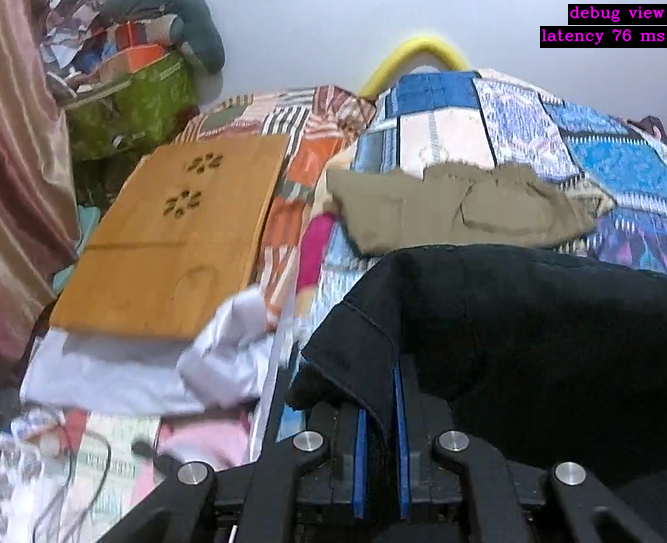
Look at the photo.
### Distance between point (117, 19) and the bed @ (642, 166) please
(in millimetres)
1778 mm

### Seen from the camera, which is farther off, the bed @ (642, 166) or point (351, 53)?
Point (351, 53)

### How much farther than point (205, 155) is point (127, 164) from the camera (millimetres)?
626 mm

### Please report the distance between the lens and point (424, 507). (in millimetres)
64 mm

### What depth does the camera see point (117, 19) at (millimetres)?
1074 mm

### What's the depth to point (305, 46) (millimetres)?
1365 mm

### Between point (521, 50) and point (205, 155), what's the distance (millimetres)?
1368 mm

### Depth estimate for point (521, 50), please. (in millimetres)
1250 mm

